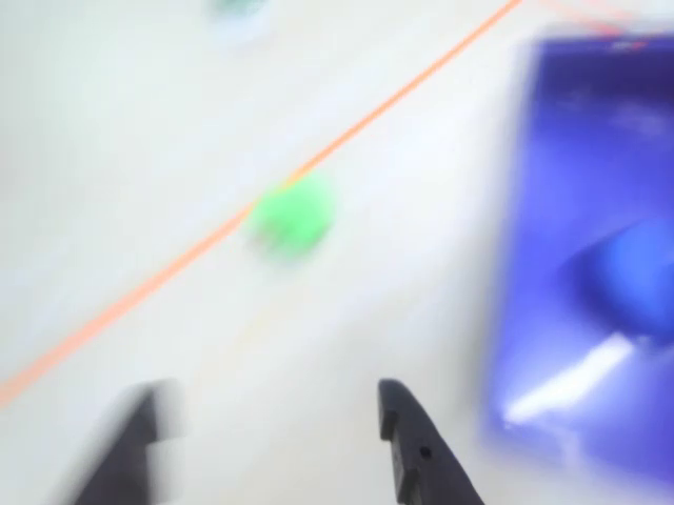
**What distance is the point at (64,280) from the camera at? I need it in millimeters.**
Roughly 359mm

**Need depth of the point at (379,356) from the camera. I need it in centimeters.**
Roughly 24cm

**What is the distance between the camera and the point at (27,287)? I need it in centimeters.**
Roughly 37cm

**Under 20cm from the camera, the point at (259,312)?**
Nope

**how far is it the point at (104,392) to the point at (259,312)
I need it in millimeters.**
Roughly 148mm

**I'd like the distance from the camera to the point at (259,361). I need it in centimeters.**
Roughly 28cm

